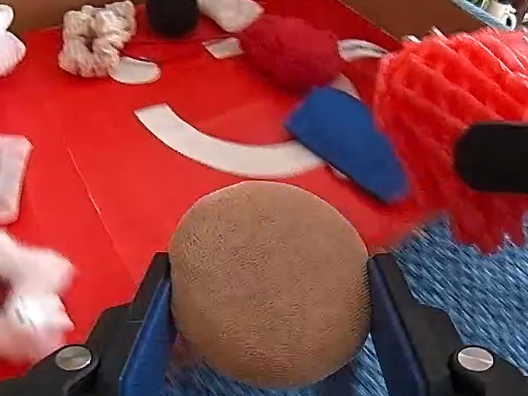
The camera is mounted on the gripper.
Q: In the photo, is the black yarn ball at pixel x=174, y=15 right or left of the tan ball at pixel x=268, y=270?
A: left
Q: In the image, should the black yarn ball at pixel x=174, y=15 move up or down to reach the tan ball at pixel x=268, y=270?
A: down
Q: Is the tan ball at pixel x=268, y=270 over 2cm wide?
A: Yes
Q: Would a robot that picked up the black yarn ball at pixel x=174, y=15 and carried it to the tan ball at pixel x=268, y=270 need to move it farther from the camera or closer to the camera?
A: closer
